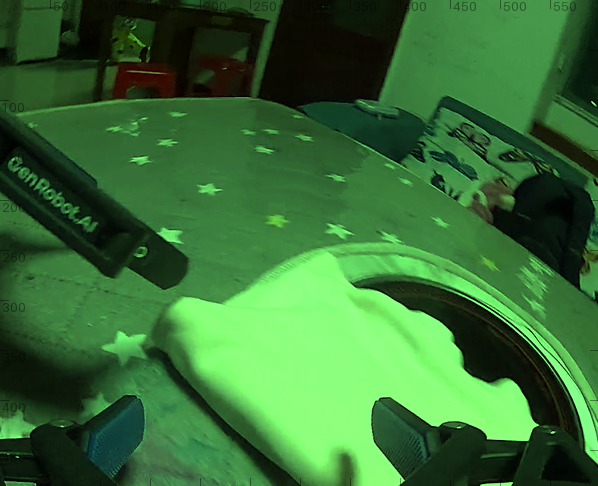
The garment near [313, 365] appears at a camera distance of 22 cm.
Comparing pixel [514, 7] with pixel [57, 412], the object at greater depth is pixel [514, 7].
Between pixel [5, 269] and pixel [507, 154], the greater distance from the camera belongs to pixel [507, 154].
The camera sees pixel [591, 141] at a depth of 190 cm.
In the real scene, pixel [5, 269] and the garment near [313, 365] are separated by 21 cm, point to point.
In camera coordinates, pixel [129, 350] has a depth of 21 cm.
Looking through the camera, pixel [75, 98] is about 271 cm away.
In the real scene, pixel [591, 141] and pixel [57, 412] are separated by 253 cm, point to point.
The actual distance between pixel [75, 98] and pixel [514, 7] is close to 283 cm.
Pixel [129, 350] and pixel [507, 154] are 176 cm apart.
